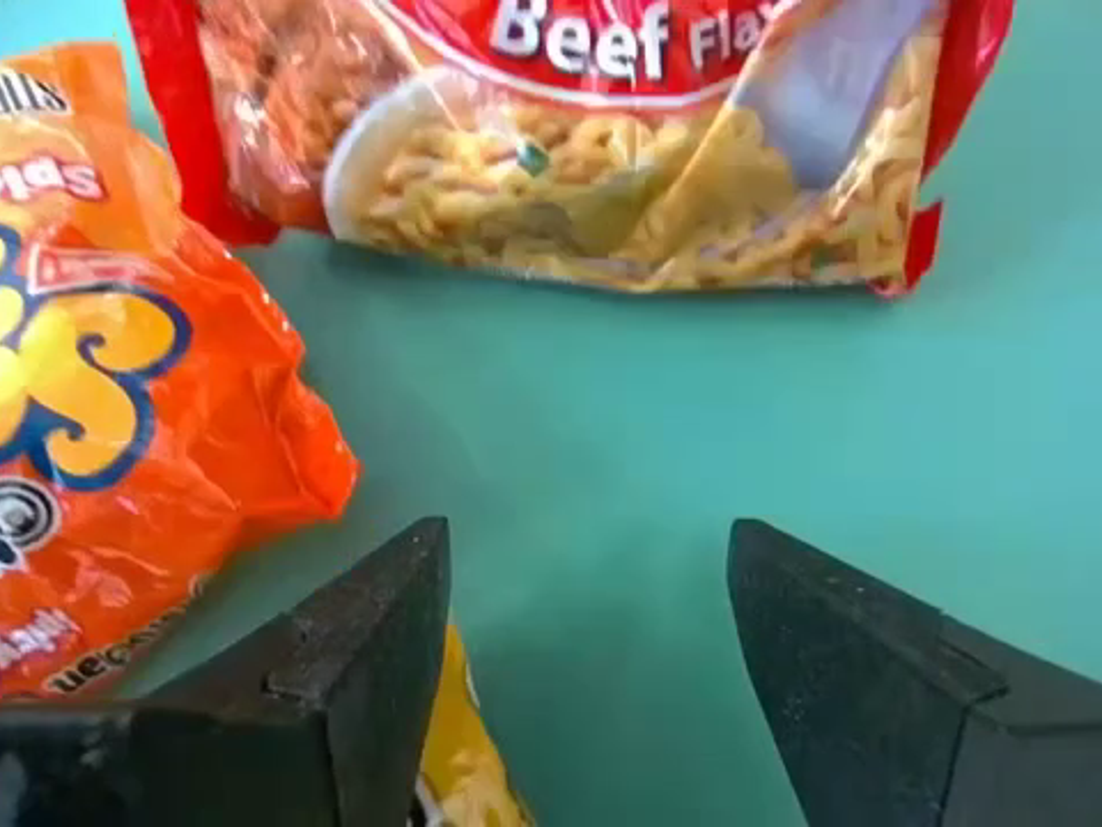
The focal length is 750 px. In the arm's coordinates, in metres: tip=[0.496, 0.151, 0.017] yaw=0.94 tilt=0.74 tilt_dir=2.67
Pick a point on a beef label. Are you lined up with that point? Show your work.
Beef label: at (579, 40)
Going straight down, the gripper lands at: (596, 569)
Gap right in the picture ≈ 0.003 m
Gap up in the picture ≈ 0.064 m
Picture right, in the arm's axes = (cos(yaw), sin(yaw)) = (cos(0.94), sin(0.94)) = (0.590, 0.808)
Picture up, in the arm's axes = (-sin(yaw), cos(yaw)) = (-0.808, 0.590)
Move = gap right × picture right + gap up × picture up = 0.003 × (0.590, 0.808) + 0.064 × (-0.808, 0.590) = (-0.050, 0.040) m
Target = tip + move = (0.496, 0.151) + (-0.050, 0.040) = (0.446, 0.191) m
Distance to move = √((-0.050)² + 0.040²) = 0.064 m
Lined up (within 0.02 m)? 0.064 ≥ 0.02, so no
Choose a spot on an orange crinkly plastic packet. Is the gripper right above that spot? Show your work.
Orange crinkly plastic packet: at (1, 481)
Going straight down, the gripper lands at: (596, 569)
Gap right in the picture ≈ -0.080 m
Gap up in the picture ≈ 0.007 m
Picture right, in the arm's axes = (cos(yaw), sin(yaw)) = (cos(0.94), sin(0.94)) = (0.590, 0.808)
Picture up, in the arm's axes = (-sin(yaw), cos(yaw)) = (-0.808, 0.590)
Move = gap right × picture right + gap up × picture up = -0.080 × (0.590, 0.808) + 0.007 × (-0.808, 0.590) = (-0.053, -0.061) m
Target = tip + move = (0.496, 0.151) + (-0.053, -0.061) = (0.443, 0.090) m
Distance to move = √((-0.053)² + (-0.061)²) = 0.081 m
Lined up (within 0.02 m)? 0.081 ≥ 0.02, so no
